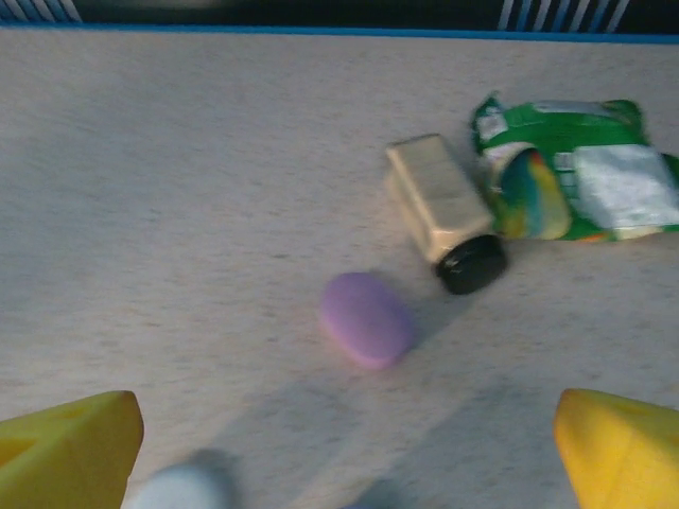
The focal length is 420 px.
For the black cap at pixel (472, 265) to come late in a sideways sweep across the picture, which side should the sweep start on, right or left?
left
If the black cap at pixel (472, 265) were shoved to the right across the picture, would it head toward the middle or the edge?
the edge
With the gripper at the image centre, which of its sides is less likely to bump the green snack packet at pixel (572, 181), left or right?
left
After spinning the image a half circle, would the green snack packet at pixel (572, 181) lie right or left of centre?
left
